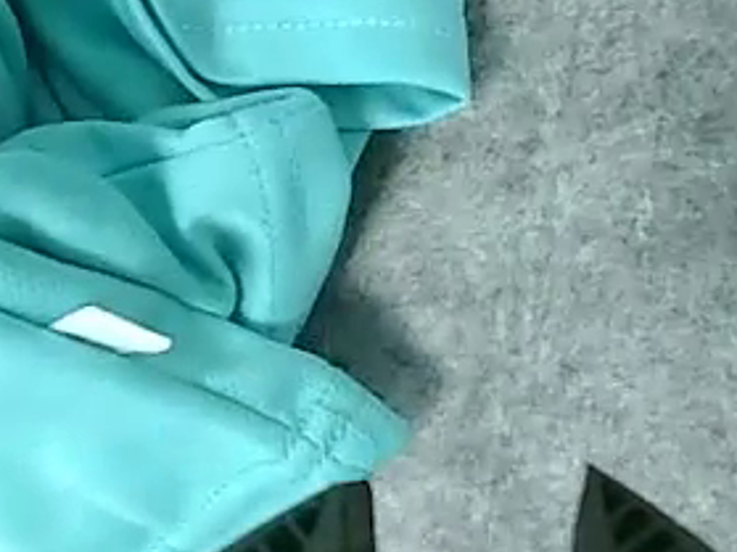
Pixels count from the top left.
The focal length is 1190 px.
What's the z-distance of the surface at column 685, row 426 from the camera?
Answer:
21.9 centimeters
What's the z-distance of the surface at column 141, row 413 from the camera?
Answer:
19.7 centimeters
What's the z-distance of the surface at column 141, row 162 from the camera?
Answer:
19.9 centimeters
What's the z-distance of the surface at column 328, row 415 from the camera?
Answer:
20.8 centimeters
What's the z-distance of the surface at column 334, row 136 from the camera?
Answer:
20.2 centimeters
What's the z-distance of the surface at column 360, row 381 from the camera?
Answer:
23.3 centimeters
